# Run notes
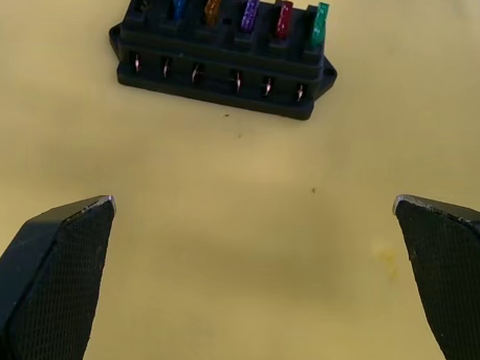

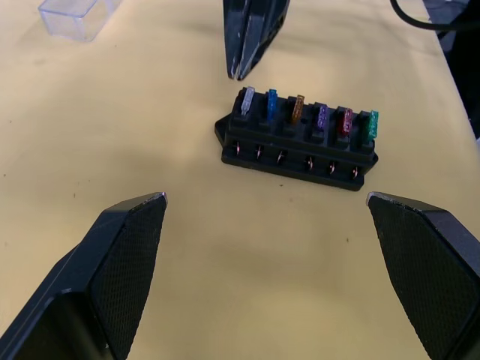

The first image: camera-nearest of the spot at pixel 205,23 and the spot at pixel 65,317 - the spot at pixel 65,317
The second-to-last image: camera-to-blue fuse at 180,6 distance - 186 mm
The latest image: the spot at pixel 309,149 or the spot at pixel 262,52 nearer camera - the spot at pixel 262,52
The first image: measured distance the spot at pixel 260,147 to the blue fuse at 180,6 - 75 mm
